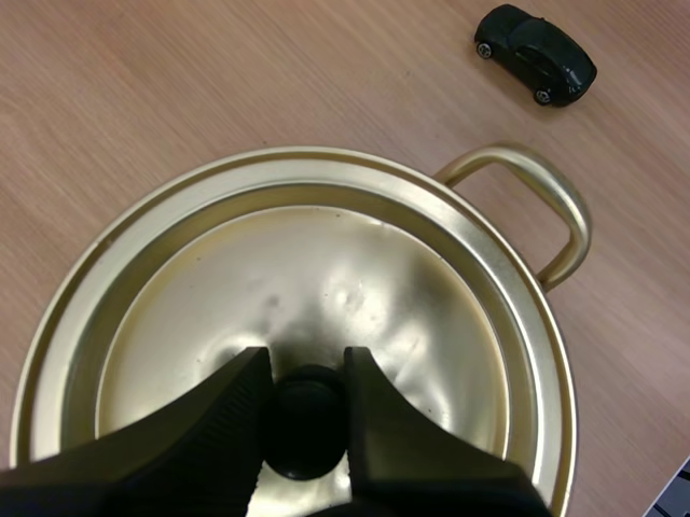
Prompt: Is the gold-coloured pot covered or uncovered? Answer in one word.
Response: Covered

Prompt: What is the Euclidean distance between the car at <537, 54> and the table at <161, 87>? I need it in inches. Return JSON.
Response: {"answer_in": 7.8}

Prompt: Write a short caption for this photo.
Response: Gripper over a gold pot on a wooden table

Prompt: Find the distance between the table at <161, 87> and the camera. I need it in inches. Return JSON.
Response: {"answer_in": 8.7}

Prompt: Checking: how far is the lid at <323, 269> from my camera right now? I need it in inches. Return JSON.
Response: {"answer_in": 5.7}

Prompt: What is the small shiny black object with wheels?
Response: It is a toy car.

Prompt: is the car at <537, 54> behind the spot at pixel <161, 358> depth-wise
Return JSON.
Response: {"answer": true}

